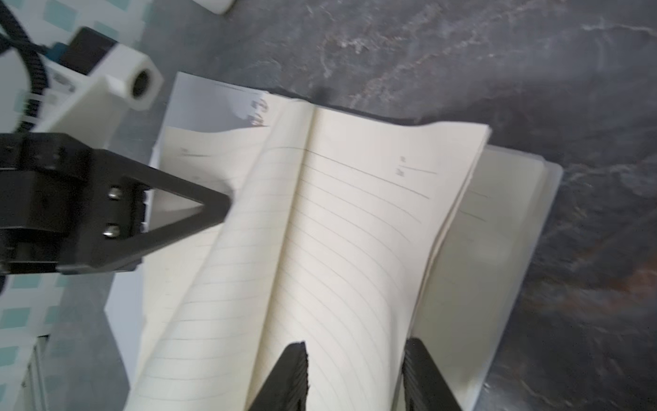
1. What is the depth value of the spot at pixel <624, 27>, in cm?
From the viewpoint of this photo, the spot at pixel <624, 27> is 10.0 cm away.
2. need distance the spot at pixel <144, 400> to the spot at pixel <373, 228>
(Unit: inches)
The spot at pixel <144, 400> and the spot at pixel <373, 228> sit about 5.4 in from each other.
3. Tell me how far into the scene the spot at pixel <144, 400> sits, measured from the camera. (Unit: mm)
The spot at pixel <144, 400> appears at a camera distance of 170 mm.
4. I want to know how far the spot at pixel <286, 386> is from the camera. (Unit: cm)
The spot at pixel <286, 386> lies at roughly 7.9 cm from the camera.
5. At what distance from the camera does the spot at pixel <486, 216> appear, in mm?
The camera is separated from the spot at pixel <486, 216> by 123 mm.
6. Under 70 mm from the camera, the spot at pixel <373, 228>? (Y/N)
N
